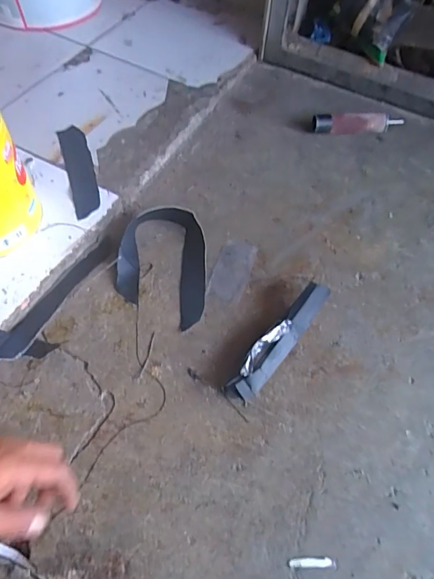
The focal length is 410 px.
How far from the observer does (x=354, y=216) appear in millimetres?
636

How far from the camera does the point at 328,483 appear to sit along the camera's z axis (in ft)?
1.44

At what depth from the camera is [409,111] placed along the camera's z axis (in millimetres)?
776

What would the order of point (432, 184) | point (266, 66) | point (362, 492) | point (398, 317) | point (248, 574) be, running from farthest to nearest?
1. point (266, 66)
2. point (432, 184)
3. point (398, 317)
4. point (362, 492)
5. point (248, 574)

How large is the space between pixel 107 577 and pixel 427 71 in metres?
0.95

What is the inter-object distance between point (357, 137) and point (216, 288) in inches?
15.77

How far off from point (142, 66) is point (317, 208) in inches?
18.18

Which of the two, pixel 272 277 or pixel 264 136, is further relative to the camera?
pixel 264 136

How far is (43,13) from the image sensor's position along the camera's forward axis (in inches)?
32.13

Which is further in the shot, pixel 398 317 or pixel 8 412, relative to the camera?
pixel 398 317

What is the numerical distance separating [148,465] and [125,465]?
0.03m

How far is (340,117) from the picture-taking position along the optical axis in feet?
2.40

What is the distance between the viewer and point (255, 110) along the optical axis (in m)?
0.77

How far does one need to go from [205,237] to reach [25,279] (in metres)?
0.25

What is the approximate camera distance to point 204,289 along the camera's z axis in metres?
0.56

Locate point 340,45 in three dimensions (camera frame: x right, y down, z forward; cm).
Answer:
(24.5, -48.6, 81.5)

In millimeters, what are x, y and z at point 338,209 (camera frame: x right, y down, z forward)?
(192, -125, 644)

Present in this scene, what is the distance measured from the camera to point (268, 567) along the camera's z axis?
39.7 centimetres

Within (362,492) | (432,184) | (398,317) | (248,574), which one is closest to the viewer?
(248,574)

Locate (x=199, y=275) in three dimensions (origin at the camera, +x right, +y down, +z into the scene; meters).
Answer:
(-0.024, -0.020, 0.576)

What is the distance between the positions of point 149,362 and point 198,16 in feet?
2.54

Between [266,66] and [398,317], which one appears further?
[266,66]

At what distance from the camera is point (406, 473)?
448 millimetres
